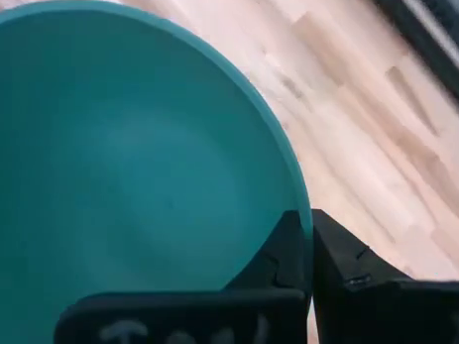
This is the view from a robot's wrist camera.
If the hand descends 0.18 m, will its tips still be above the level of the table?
Yes.
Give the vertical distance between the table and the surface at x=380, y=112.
0.000 m.
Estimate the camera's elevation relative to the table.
0.369 m.
